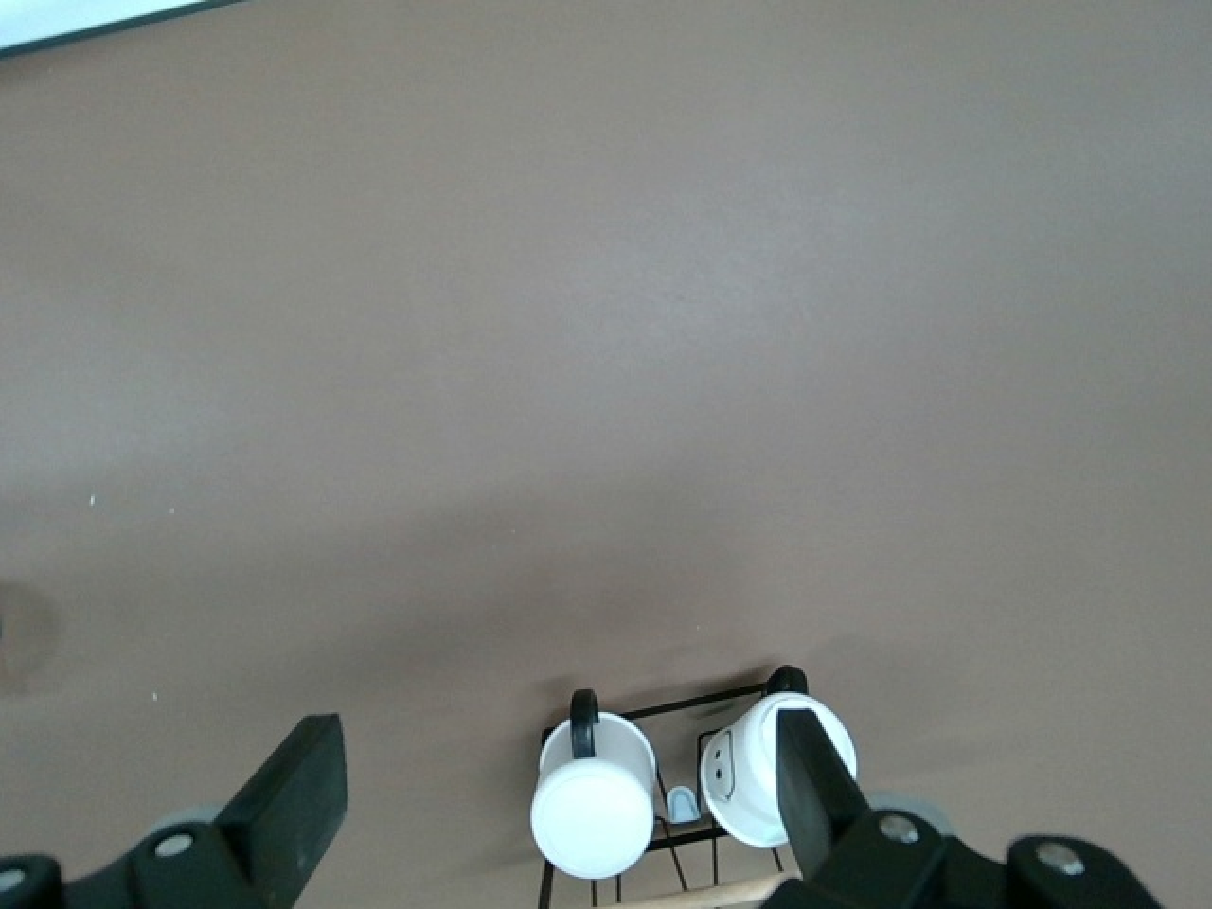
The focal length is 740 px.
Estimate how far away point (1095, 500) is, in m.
0.634
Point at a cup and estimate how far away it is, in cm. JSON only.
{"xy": [591, 809], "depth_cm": 49.4}
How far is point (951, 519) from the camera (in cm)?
63.7
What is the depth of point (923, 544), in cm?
64.0
